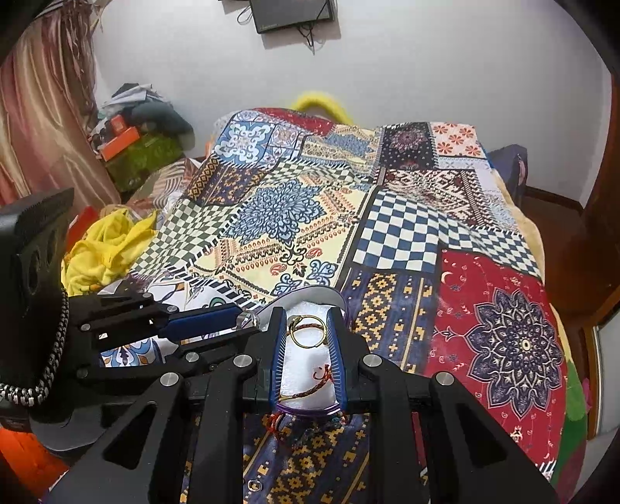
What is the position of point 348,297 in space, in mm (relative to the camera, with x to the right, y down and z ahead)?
(41, 37, 211)

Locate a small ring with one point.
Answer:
[254, 484]

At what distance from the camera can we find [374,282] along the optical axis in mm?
211

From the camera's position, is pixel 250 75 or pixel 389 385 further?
pixel 250 75

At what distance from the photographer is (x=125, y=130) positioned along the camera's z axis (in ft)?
3.313

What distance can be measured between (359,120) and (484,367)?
1.305m

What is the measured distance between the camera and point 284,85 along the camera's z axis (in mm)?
1063

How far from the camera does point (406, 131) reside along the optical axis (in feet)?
1.743

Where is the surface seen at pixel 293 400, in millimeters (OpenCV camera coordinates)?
(-5, 91, 132)

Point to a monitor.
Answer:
(291, 15)

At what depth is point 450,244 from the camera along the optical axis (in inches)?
8.87

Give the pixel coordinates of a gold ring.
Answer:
[305, 333]

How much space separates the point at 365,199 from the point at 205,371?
25.5 centimetres

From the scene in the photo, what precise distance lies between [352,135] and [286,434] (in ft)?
2.144

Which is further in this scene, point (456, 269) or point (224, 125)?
point (224, 125)

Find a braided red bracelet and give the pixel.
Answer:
(309, 392)

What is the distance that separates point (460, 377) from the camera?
129 millimetres

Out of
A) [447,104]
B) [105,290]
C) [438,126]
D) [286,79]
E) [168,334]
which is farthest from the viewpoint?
[286,79]

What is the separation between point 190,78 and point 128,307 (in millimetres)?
1622

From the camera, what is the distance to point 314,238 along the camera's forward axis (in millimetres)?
256

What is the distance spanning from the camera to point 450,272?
192 millimetres
